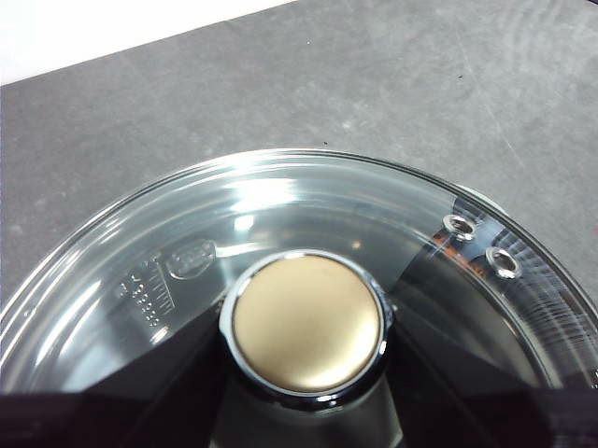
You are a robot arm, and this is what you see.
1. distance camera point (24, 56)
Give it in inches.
19.2 inches
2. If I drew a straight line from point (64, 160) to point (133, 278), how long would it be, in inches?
11.0 inches
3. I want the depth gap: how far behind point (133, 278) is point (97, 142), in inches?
9.2 inches
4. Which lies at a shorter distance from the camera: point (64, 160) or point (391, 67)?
Point (64, 160)
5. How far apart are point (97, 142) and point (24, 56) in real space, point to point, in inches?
6.4 inches
